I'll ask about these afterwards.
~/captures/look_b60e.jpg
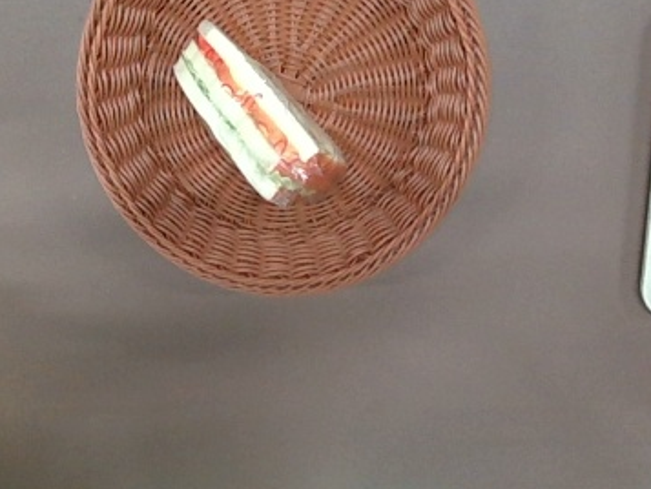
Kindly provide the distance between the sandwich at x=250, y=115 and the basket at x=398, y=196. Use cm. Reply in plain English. Looks like 14.8 cm.
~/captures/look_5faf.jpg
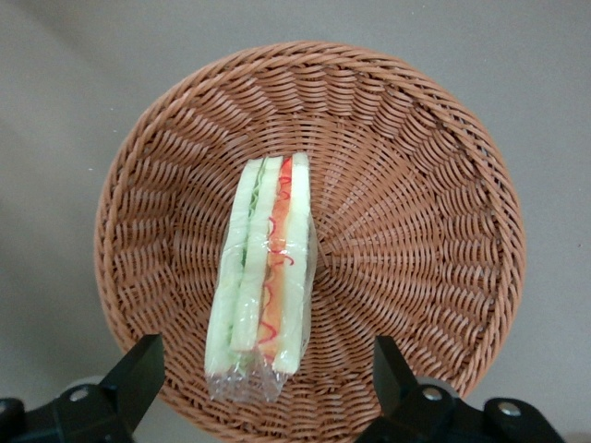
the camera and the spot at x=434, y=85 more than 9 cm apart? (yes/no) yes
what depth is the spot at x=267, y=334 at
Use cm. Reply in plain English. Roughly 18.2 cm.
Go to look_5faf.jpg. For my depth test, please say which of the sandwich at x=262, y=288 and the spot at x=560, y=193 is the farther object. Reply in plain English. I think the spot at x=560, y=193.
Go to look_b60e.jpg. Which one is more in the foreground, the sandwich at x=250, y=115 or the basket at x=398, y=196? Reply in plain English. The sandwich is nearer the lens.
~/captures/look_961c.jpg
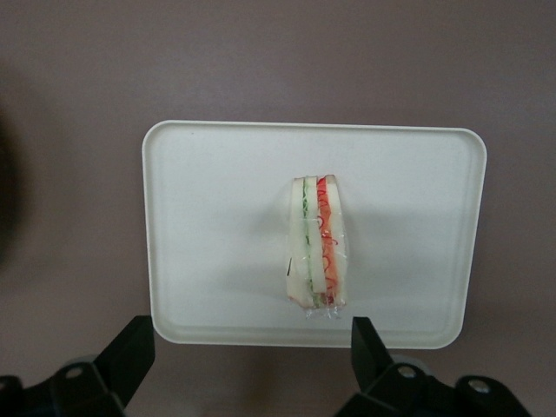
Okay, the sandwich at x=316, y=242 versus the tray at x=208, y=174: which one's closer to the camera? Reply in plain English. The sandwich.
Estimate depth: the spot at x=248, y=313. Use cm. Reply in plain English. I'd estimate 41.5 cm.
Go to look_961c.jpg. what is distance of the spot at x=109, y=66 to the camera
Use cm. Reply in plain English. Its depth is about 36.1 cm.
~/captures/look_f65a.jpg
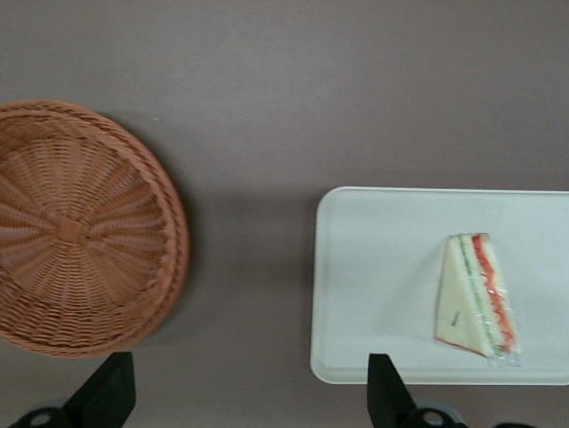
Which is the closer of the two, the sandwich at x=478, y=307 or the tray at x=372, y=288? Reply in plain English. The sandwich is closer.
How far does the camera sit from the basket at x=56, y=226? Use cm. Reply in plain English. 47.5 cm from the camera.
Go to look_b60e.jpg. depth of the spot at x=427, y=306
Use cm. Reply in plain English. It's roughly 61.4 cm from the lens.
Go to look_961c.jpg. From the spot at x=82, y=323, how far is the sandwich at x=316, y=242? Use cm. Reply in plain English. Close to 31.9 cm.
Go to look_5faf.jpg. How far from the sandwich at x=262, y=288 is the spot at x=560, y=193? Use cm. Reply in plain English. Looks like 25.0 cm.
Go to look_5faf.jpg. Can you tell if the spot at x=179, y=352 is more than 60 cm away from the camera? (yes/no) no
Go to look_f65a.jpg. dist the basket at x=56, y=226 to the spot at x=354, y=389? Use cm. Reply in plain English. 43.8 cm
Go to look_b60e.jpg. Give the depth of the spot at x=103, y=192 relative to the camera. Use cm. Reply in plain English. Its depth is about 57.6 cm.
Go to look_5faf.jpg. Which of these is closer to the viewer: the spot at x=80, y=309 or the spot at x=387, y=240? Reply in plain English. The spot at x=387, y=240 is nearer.
